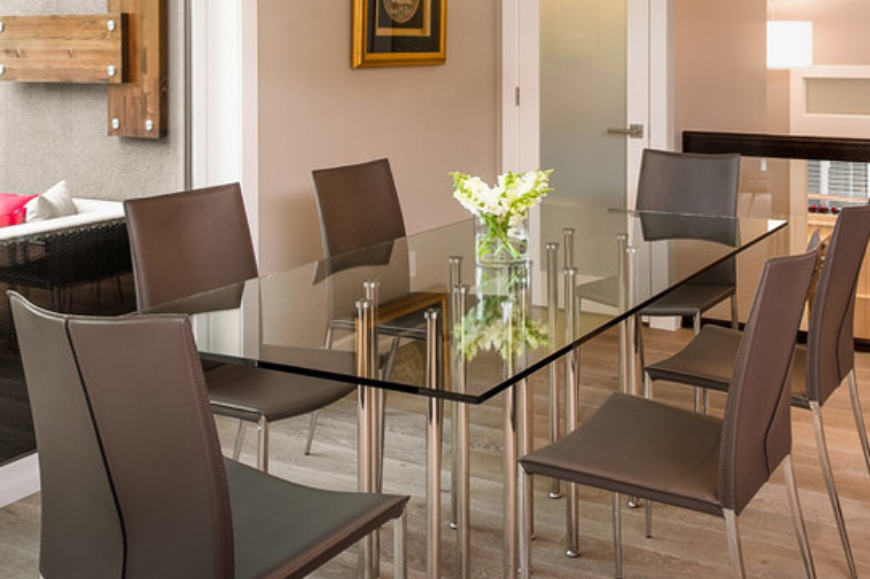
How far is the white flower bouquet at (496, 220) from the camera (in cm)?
284.6
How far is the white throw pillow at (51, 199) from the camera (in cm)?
340.5
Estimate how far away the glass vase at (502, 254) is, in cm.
289.8
